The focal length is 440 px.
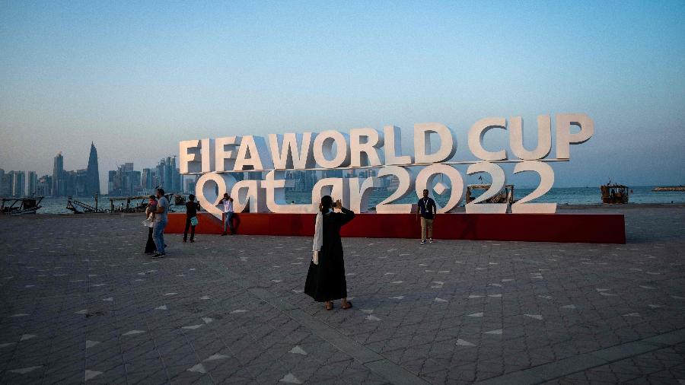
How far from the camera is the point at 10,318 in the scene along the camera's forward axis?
248 inches

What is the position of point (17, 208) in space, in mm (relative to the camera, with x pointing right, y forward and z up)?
(-37736, 51250, -1902)

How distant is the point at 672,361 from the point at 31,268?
1256cm

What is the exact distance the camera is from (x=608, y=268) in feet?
30.4

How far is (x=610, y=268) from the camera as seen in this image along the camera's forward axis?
9.18m

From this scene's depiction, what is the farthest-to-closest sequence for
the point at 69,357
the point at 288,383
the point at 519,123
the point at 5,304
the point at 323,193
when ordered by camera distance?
1. the point at 323,193
2. the point at 519,123
3. the point at 5,304
4. the point at 69,357
5. the point at 288,383

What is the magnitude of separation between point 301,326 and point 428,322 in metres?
1.67

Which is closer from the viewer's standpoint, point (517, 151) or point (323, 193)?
point (517, 151)

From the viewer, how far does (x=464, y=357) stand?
4.53 meters

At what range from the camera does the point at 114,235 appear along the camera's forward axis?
19562mm

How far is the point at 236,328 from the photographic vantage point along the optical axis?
5.69 m

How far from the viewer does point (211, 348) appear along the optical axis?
4.96 metres

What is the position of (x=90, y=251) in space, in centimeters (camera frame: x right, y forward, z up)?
(-799, 1396, -187)

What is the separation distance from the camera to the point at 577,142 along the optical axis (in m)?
13.7

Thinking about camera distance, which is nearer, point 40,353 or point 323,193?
point 40,353

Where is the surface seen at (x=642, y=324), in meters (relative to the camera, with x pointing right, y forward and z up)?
(3.69, 5.41, -1.62)

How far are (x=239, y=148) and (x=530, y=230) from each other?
11.7 metres

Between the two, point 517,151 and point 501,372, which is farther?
point 517,151

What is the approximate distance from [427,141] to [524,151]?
127 inches

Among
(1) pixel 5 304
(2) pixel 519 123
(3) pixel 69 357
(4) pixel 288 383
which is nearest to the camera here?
(4) pixel 288 383

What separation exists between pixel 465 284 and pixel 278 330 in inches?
154

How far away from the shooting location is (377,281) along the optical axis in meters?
8.54

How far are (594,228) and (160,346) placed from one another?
12981 millimetres
